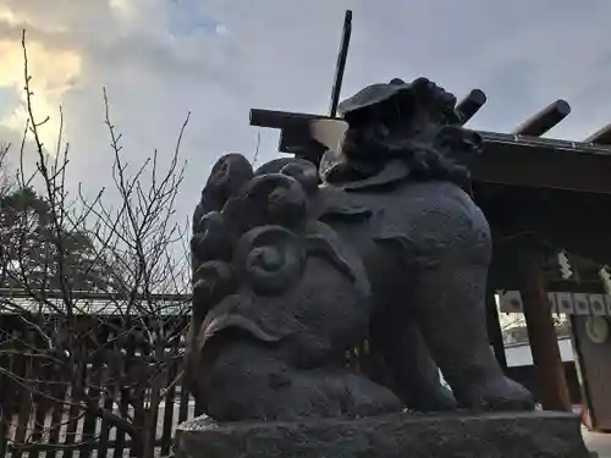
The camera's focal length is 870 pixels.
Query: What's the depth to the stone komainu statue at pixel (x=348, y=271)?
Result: 2.62 meters
